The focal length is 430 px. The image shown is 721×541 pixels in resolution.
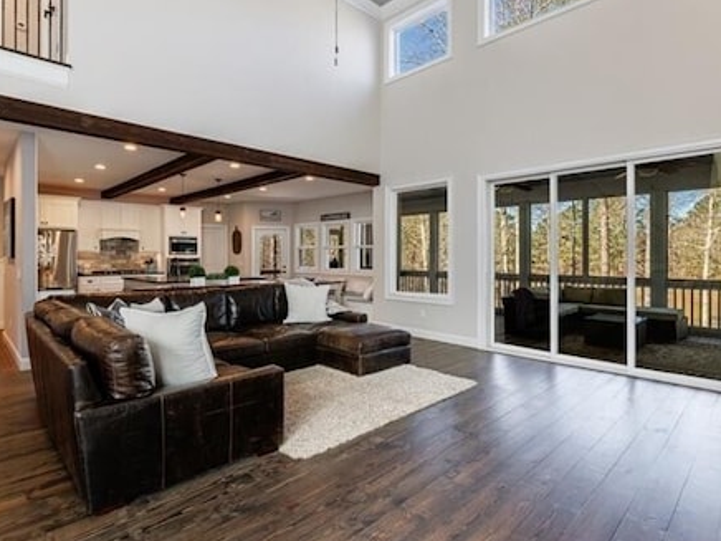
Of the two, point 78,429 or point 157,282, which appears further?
point 157,282

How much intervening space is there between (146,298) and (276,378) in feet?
7.82

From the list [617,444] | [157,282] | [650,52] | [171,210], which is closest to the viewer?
[617,444]

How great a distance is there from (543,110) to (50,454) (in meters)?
5.68

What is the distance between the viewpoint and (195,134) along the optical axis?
5.04 meters

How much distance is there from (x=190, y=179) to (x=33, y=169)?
273 cm

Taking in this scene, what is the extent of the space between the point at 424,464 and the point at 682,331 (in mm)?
3350

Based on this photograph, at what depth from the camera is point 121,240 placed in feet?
29.2

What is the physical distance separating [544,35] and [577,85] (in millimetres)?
823

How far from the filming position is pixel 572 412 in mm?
3436

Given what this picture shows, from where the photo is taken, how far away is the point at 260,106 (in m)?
5.59

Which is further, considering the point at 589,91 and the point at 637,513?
the point at 589,91

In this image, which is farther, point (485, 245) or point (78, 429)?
point (485, 245)

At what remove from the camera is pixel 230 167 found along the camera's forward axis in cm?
647

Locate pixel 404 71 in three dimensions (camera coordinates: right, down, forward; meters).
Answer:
(0.72, -3.22, 6.84)

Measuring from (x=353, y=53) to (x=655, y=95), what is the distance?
4.29 meters

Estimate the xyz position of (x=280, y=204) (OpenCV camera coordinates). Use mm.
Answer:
(-1918, -1615, 10450)

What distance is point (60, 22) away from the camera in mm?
4420

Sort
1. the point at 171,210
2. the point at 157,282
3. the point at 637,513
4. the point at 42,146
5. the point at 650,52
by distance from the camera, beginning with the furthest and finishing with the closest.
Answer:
1. the point at 171,210
2. the point at 157,282
3. the point at 42,146
4. the point at 650,52
5. the point at 637,513

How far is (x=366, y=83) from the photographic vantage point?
271 inches

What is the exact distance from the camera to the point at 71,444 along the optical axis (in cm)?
234

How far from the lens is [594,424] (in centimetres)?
320

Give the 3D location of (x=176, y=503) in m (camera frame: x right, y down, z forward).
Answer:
(-0.94, 1.19, 2.28)
